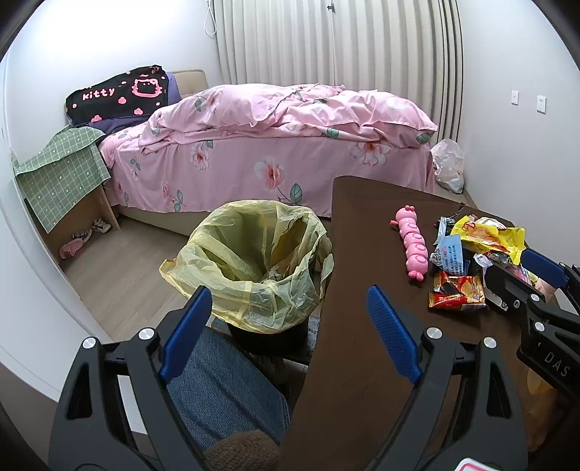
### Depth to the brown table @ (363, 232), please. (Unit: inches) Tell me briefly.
The distance from the camera to the brown table @ (363, 232) is 13.1 inches.

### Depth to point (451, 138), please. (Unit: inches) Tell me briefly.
The distance from the camera to point (451, 138) is 66.2 inches.

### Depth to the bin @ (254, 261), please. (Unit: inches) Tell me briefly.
The distance from the camera to the bin @ (254, 261) is 18.3 inches.

